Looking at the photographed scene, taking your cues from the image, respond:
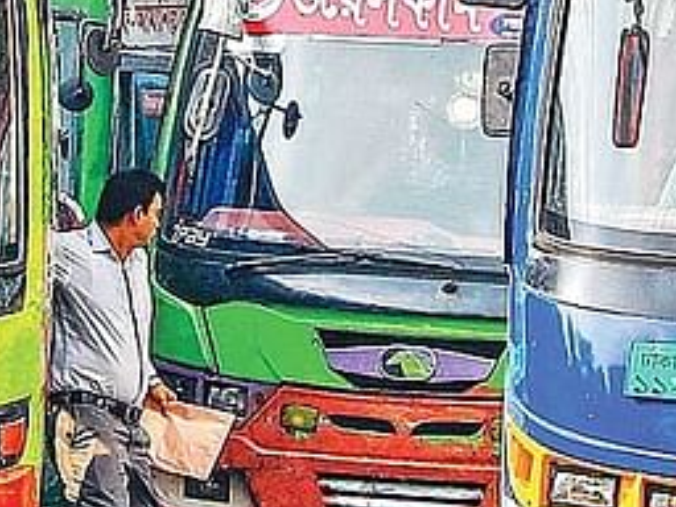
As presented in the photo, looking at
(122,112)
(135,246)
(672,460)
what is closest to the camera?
(672,460)

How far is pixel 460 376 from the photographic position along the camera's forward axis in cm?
2444

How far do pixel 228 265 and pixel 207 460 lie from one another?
1.39m

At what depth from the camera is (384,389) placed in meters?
24.5

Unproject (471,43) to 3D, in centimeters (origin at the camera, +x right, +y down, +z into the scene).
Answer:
(46, -72, 2574)

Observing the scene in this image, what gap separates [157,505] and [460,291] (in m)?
2.14

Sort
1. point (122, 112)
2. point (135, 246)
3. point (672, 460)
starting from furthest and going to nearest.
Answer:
point (122, 112)
point (135, 246)
point (672, 460)

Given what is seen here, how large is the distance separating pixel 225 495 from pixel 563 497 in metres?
8.42

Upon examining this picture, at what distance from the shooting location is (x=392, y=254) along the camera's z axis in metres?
24.9

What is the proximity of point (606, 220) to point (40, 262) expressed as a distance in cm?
368

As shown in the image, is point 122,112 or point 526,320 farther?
point 122,112

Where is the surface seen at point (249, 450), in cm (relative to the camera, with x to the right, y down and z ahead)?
(-29, 65, 2479)

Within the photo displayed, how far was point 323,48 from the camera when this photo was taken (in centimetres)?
2579

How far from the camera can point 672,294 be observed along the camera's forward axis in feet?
53.7

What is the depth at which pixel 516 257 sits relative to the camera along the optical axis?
1756cm

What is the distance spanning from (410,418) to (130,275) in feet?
7.96

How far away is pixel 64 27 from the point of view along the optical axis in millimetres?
30328

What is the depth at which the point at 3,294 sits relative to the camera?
65.3 feet

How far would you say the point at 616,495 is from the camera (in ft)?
53.9

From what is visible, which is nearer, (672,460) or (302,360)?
(672,460)

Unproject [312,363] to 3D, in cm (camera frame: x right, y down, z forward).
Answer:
(-8, 36, 2465)

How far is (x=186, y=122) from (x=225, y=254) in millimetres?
1115
